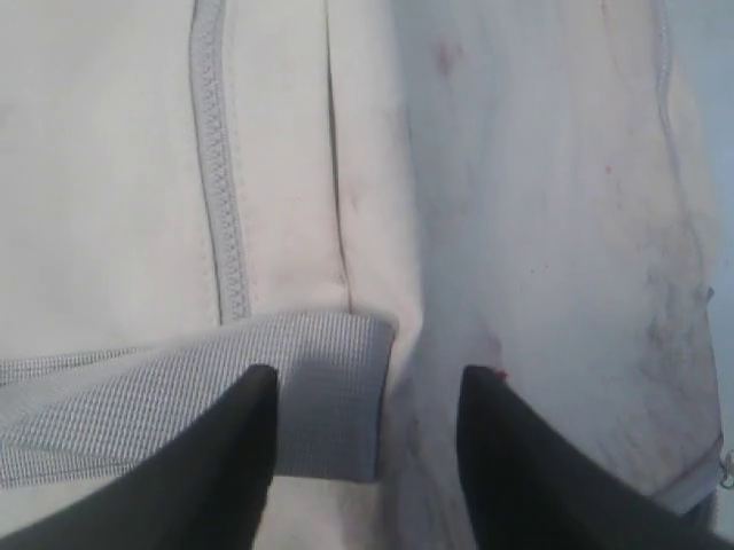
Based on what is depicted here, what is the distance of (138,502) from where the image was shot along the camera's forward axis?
6.7 cm

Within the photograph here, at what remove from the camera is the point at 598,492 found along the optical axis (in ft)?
0.24

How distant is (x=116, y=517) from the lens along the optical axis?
0.06 metres

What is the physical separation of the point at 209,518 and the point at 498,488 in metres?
0.05

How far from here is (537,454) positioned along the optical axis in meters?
0.08

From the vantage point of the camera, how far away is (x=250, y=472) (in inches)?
3.95

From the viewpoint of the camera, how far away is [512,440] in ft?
0.30

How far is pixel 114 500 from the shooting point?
6.8cm

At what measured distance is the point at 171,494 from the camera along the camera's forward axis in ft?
0.23

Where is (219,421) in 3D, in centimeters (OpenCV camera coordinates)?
(-2.3, 2.7, 9.0)

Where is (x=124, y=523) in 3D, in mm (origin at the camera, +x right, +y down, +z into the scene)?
(-26, 30, 63)

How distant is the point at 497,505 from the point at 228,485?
47mm

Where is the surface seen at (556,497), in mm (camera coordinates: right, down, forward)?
(25, 32, 74)

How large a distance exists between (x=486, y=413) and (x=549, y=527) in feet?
0.10

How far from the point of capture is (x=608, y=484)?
7.6cm

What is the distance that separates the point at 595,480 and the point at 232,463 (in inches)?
2.09

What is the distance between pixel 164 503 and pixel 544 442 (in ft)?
0.18
